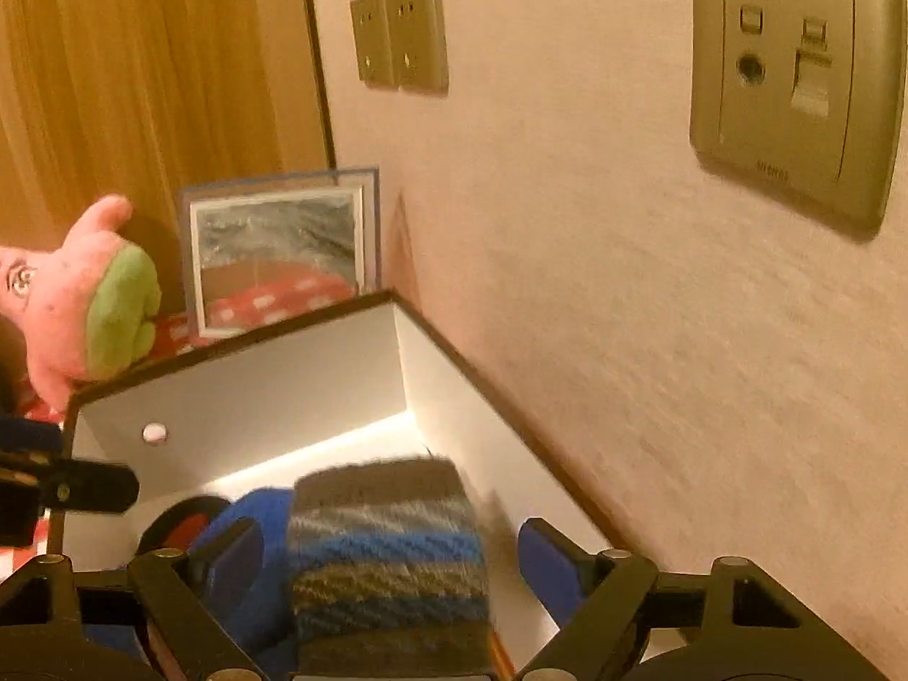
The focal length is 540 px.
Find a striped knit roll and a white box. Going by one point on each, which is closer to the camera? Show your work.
Striped knit roll: at (389, 563), depth: about 23.5 cm
White box: at (249, 390), depth: about 37.5 cm
Comparison: 23.5 < 37.5
Closer to the camera: striped knit roll
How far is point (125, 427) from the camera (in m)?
0.35
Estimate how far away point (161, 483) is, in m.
0.39
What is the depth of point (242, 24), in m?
0.48
